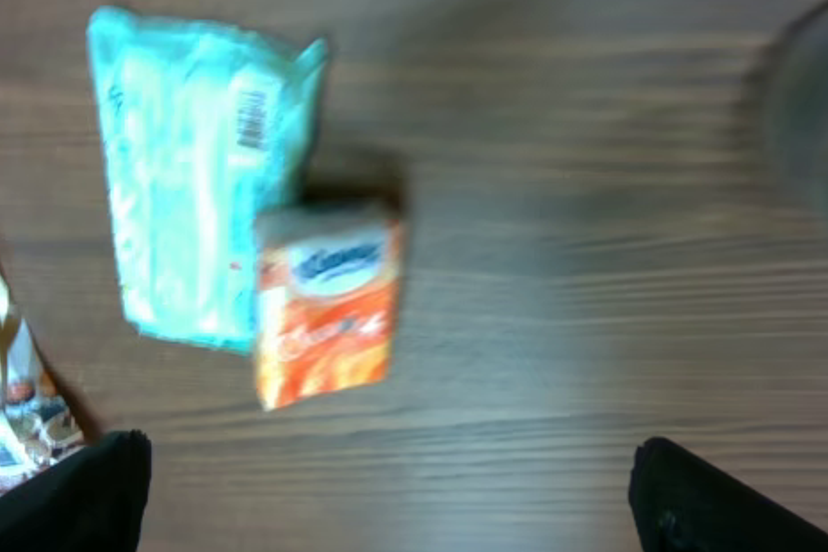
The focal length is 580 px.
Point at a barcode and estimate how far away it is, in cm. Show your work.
Pixel: (253, 97)
Edge pixels: (249, 148), (253, 91)
Size in the image = sqrt((253 - 249)**2 + (148 - 91)**2) = 57 px
Real size ~ 1.9 cm
Depth = focal length * real size / size in the image = 580 * 1.9 / 57 = 19.3 cm
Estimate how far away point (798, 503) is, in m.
0.270
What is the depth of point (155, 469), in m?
0.323
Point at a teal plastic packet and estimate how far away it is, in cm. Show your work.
Pixel: (207, 91)
Edge pixels: (107, 166), (295, 199)
Size in the image = sqrt((295 - 107)**2 + (199 - 166)**2) = 191 px
Real size ~ 7.0 cm
Depth = focal length * real size / size in the image = 580 * 7.0 / 191 = 21.3 cm
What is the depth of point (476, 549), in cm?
31.9
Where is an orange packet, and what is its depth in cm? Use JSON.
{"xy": [333, 246], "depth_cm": 19.4}
